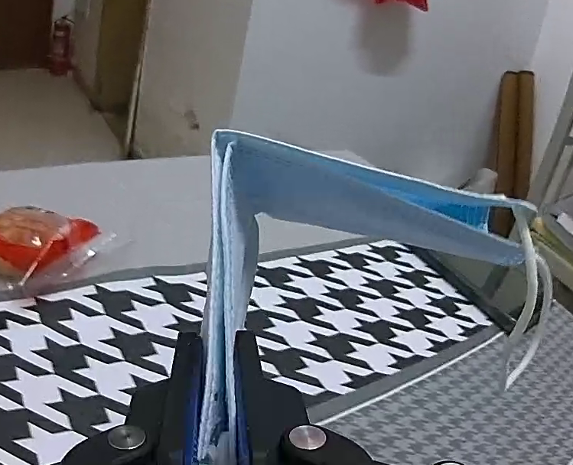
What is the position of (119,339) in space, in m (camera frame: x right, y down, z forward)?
(-0.086, 0.057, 0.231)

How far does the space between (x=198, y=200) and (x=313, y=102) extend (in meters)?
1.138

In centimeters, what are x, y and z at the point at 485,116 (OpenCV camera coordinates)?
(93.8, -52.3, 201.1)

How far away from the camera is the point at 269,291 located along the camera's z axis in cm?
29.8

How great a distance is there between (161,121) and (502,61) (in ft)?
5.015

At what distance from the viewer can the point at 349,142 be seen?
161.5 centimetres

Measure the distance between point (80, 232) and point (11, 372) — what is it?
0.098 meters

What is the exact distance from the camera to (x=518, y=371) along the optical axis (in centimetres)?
19.2

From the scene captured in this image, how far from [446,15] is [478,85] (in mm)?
422

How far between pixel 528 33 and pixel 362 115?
3.657ft

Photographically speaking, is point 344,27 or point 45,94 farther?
point 45,94

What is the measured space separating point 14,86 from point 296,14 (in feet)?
7.887

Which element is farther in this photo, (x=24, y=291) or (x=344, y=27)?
(x=344, y=27)

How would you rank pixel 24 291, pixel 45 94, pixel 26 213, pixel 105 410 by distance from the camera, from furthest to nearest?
pixel 45 94
pixel 26 213
pixel 24 291
pixel 105 410

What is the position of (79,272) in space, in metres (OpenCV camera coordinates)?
(-0.125, 0.025, 0.266)

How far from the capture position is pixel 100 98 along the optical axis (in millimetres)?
2536

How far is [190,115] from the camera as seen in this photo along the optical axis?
154.8cm

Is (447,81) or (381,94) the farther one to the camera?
(447,81)

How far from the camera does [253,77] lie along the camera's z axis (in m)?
1.279

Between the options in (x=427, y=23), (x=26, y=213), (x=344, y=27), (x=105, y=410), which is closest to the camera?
(x=105, y=410)

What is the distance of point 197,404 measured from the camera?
9.1 centimetres

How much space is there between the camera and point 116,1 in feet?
7.451

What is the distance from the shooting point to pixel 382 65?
151.1 cm
